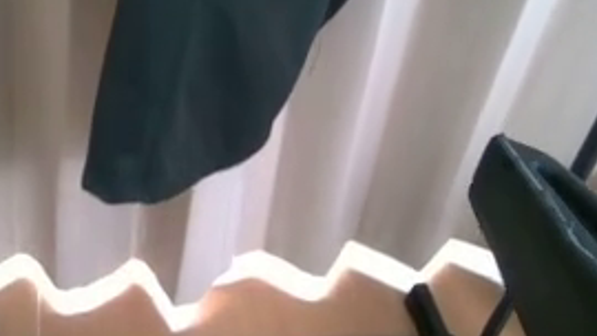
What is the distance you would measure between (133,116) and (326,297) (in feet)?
3.185

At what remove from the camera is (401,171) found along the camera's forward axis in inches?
51.13

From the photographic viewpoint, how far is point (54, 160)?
1.072m

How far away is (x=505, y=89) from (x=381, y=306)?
0.448 metres

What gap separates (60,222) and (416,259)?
0.665 m

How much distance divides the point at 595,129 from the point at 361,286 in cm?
61.7

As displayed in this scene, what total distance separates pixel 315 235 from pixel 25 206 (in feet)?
1.663

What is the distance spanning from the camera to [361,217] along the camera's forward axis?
1.387 meters

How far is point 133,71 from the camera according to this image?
450 mm

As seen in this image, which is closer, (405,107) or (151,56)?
(151,56)

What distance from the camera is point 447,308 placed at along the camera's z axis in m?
1.410

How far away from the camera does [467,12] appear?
1.097 metres

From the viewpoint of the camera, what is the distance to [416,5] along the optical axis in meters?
1.086

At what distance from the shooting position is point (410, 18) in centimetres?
109.1

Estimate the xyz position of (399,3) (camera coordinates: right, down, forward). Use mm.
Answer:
(131, -226, 1054)

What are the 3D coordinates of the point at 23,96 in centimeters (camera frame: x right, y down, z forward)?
(-40.6, -10.7, 102.4)

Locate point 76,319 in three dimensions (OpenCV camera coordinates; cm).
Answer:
(-39.1, 26.8, 122.3)

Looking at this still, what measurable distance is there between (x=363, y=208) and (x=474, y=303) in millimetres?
282

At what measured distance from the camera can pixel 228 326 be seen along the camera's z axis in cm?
127.9
